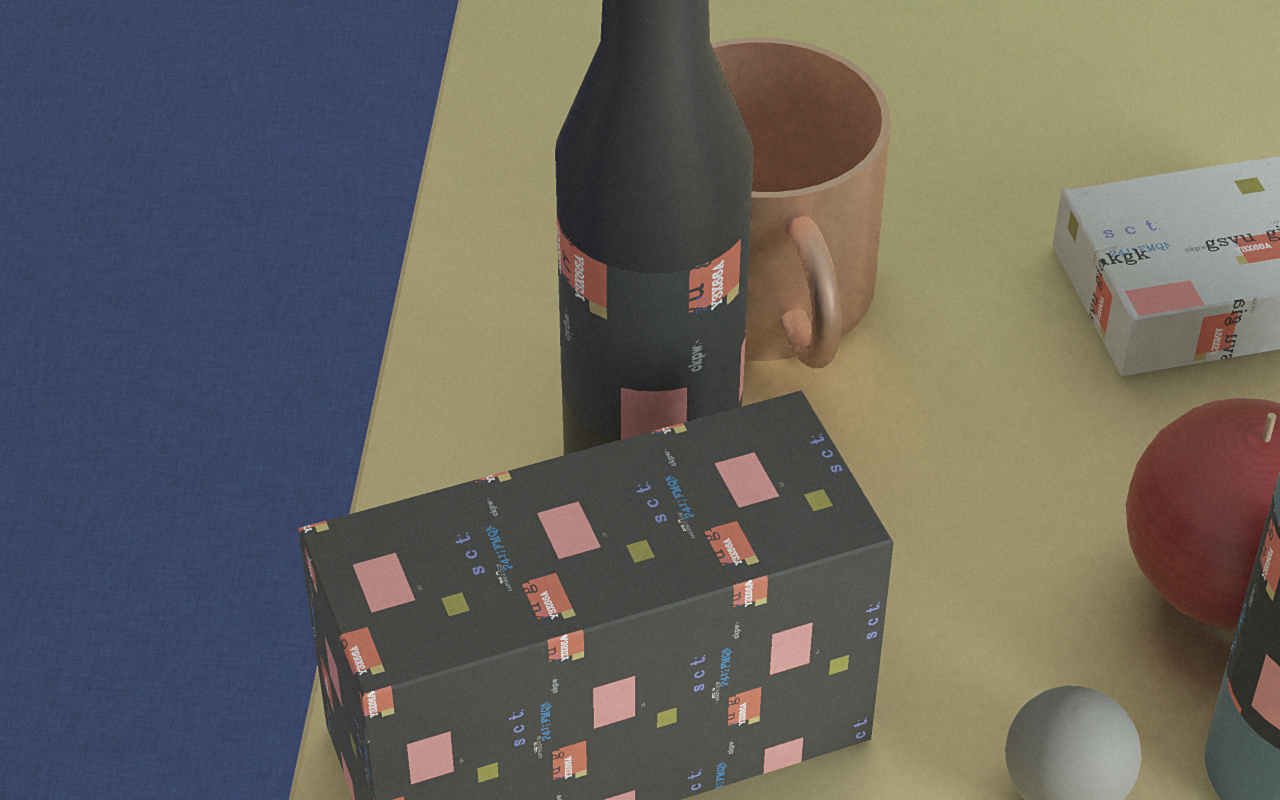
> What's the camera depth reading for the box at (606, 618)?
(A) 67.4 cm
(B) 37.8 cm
A
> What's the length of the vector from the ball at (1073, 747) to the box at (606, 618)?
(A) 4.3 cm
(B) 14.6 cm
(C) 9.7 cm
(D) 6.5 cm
B
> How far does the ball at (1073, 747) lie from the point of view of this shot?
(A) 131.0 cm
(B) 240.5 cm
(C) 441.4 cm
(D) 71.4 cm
D
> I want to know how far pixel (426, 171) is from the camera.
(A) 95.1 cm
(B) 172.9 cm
A
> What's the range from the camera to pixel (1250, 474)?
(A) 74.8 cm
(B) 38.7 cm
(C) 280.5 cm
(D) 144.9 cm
A
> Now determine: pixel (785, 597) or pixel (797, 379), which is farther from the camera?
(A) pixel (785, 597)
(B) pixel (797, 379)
B
